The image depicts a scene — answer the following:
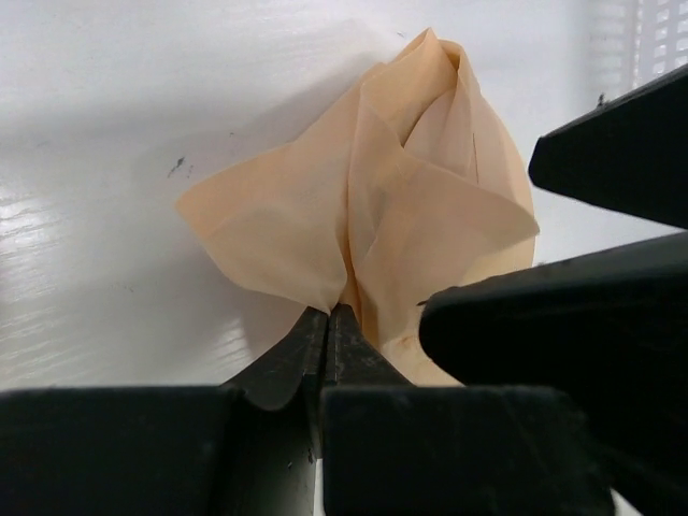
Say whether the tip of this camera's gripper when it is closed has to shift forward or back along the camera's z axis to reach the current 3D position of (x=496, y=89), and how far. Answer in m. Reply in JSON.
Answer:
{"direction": "forward", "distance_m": 0.080}

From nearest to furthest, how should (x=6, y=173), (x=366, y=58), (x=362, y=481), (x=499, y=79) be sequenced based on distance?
(x=362, y=481), (x=6, y=173), (x=366, y=58), (x=499, y=79)

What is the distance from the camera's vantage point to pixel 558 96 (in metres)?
0.26

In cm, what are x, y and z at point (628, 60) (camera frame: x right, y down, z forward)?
(19.8, -14.3, 29.2)

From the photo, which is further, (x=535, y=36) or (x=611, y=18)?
(x=611, y=18)

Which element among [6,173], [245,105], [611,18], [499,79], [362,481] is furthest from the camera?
[611,18]

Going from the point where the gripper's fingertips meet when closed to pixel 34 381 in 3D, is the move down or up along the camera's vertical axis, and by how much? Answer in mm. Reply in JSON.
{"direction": "down", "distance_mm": 22}

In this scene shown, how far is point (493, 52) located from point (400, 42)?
64mm

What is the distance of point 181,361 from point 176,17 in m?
0.12

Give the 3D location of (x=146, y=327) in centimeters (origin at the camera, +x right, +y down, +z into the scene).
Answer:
(-7.2, 2.3, 15.1)

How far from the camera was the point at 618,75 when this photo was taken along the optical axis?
289mm

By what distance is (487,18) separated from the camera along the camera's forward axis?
0.22m

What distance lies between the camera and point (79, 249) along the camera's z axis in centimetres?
13.7

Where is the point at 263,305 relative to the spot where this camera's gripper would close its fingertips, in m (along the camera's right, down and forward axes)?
(-0.029, 0.001, 0.025)

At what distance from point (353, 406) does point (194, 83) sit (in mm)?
149

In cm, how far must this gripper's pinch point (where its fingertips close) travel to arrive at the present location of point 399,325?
2.6

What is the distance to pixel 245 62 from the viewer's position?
6.21 inches

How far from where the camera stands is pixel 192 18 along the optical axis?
14.6cm

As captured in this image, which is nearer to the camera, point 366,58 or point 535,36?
point 366,58

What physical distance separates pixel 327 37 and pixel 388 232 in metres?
0.10

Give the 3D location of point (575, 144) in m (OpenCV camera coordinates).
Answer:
(0.055, -0.028, 0.099)

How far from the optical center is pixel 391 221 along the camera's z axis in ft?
0.45

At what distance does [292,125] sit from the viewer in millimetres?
171

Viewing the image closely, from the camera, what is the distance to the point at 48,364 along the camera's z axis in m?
0.14

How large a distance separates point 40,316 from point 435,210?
13.2cm

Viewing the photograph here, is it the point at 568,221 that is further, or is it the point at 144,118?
the point at 568,221
